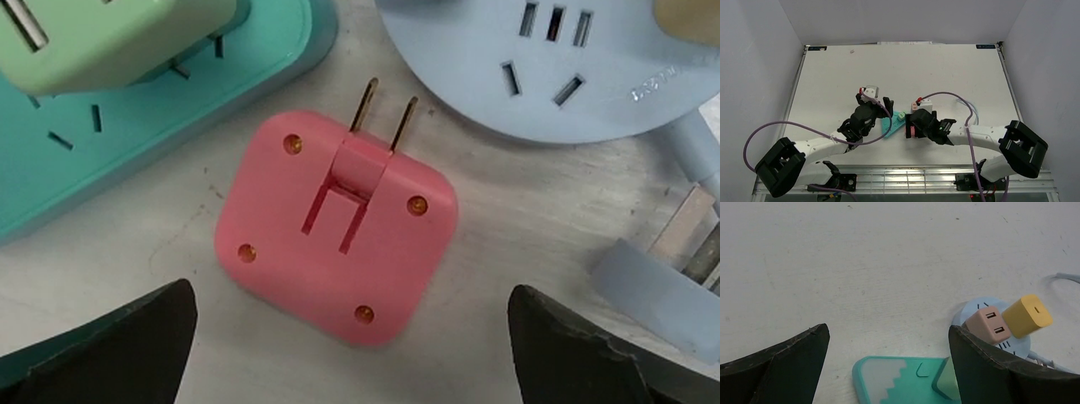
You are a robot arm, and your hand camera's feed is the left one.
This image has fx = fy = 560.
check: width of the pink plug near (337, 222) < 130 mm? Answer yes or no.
Yes.
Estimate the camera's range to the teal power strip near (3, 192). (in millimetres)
163 mm.
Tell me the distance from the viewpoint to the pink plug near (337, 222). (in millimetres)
161 mm.
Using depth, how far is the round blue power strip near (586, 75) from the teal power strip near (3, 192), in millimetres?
165 mm.
